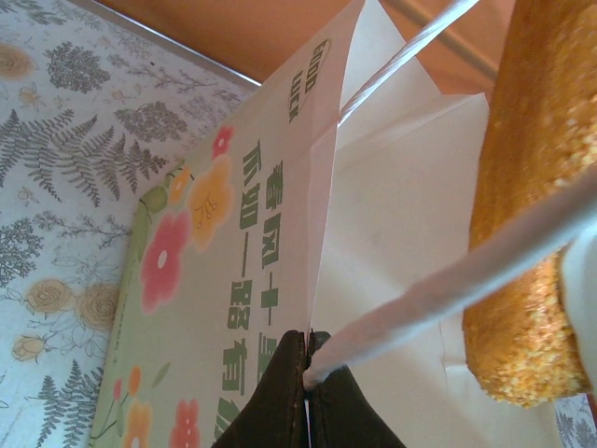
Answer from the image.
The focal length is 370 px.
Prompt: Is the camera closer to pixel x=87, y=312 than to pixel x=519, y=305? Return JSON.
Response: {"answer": false}

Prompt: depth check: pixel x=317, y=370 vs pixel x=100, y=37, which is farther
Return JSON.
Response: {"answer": "pixel x=100, y=37"}

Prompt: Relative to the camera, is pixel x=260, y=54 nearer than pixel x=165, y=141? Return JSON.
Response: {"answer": false}

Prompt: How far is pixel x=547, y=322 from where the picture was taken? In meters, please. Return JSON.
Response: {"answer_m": 0.105}

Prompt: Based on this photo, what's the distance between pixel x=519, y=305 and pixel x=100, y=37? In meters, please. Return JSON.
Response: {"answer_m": 0.473}

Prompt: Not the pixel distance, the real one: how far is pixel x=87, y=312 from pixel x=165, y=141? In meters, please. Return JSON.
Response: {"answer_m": 0.193}

